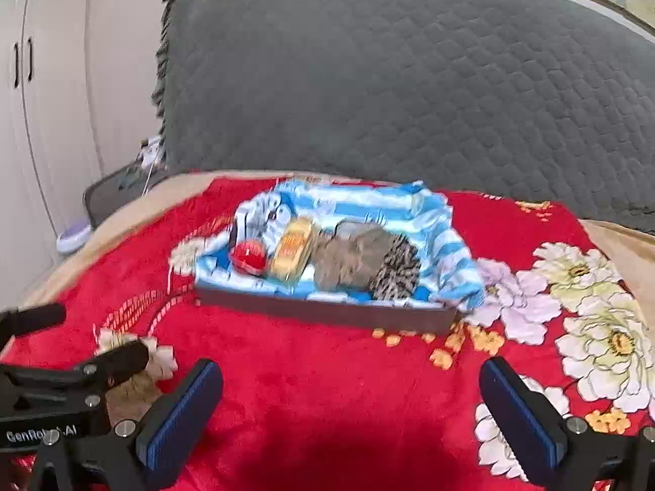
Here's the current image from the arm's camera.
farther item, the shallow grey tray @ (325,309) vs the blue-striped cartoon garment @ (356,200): blue-striped cartoon garment
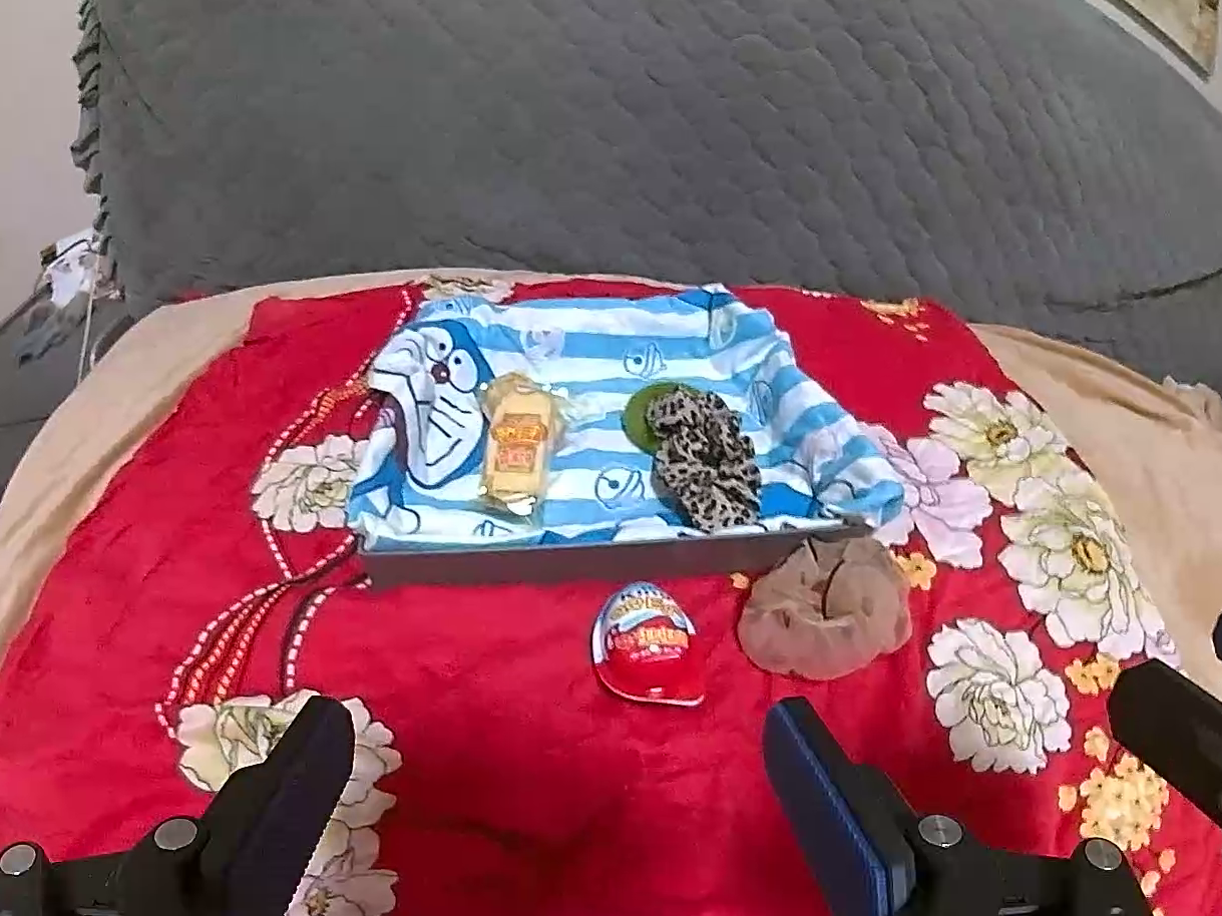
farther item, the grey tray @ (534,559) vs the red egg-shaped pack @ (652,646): grey tray
